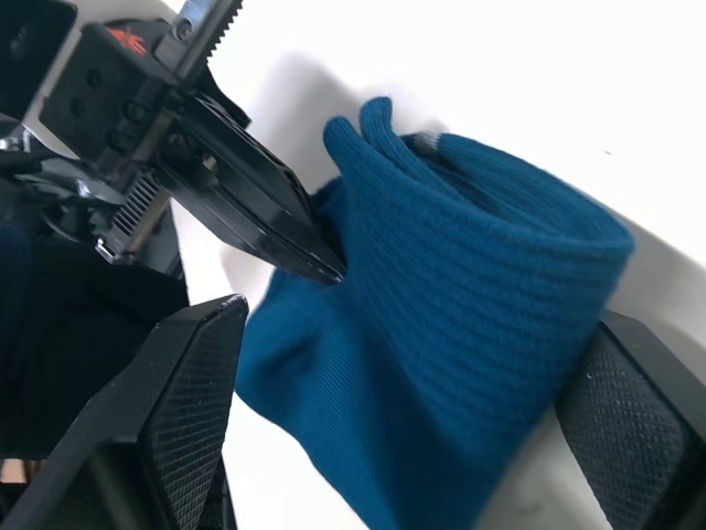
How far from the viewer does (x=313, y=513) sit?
0.132m

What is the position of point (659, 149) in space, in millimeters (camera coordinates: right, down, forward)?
(67, -25, 94)

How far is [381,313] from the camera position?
10.5 cm

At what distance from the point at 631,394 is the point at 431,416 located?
3.6 centimetres

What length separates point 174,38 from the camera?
0.121 meters

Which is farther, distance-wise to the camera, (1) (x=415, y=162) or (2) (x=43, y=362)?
(2) (x=43, y=362)

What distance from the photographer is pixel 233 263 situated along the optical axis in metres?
0.209

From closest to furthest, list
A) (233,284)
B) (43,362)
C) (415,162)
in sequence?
(415,162), (233,284), (43,362)

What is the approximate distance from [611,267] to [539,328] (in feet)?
0.051

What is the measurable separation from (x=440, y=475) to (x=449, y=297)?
3.8 cm

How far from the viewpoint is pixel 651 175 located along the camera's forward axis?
0.093 meters

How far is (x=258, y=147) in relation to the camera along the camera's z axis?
0.439 ft

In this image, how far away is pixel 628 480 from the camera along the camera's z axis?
0.068 meters

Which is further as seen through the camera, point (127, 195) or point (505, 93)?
point (127, 195)

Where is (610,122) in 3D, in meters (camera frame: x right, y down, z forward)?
(0.062, -0.034, 0.102)

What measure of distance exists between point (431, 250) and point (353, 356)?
0.037 meters

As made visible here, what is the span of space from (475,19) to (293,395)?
13.3cm

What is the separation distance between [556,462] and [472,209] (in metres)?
0.055

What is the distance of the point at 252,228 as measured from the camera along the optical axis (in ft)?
0.444

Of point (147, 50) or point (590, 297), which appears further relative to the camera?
point (147, 50)

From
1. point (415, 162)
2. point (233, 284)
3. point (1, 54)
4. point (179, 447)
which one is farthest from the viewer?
point (233, 284)

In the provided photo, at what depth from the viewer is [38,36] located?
13.1 cm

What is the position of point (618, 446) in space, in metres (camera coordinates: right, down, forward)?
(0.043, 0.030, 0.070)
